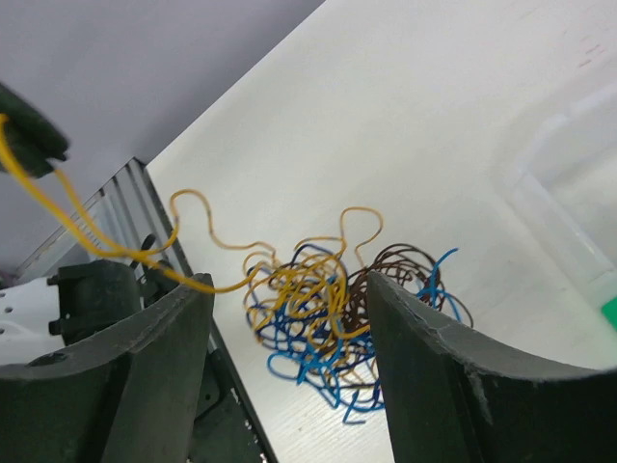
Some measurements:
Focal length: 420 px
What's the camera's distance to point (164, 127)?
64.3 centimetres
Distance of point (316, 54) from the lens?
55.2 centimetres
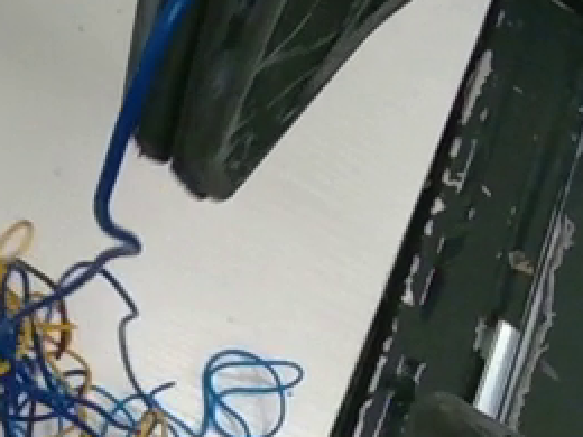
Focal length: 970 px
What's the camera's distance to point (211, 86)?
10.4 centimetres
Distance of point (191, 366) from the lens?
39.3 centimetres
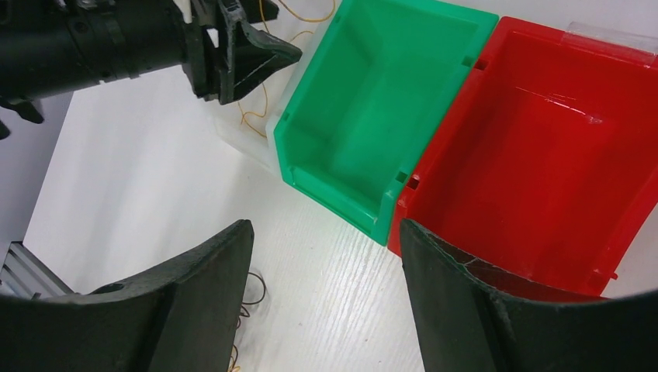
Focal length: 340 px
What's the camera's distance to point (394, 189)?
23.2 centimetres
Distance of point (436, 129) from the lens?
22.6 centimetres
